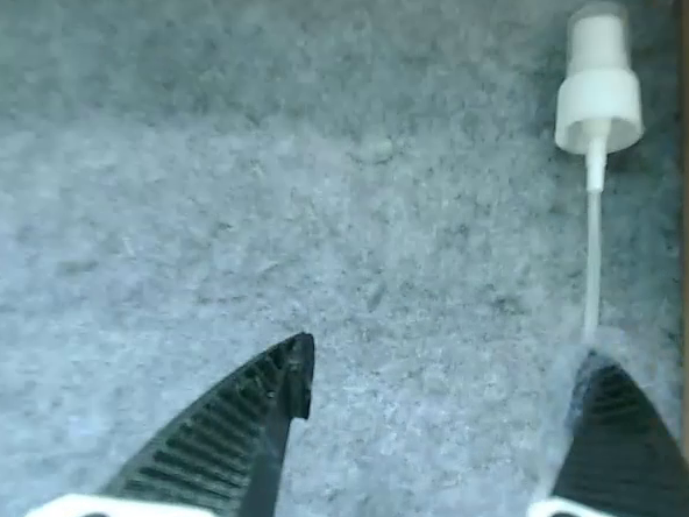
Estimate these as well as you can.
Input: I want to know how far the point at (132, 450) is from the camera. Measure in cm. Round it. Spell it out.
Output: Seventeen centimetres
Input: farther from camera: the point at (402, 97) or the point at (481, 401)?
Output: The point at (402, 97)
Input: How far does the camera sit from the point at (463, 360) in cm? Round it. Spell it out.
Output: Fifteen centimetres
Input: distance camera the point at (674, 118)
Measure in cm. Round it. Spell it out.
Output: Sixteen centimetres
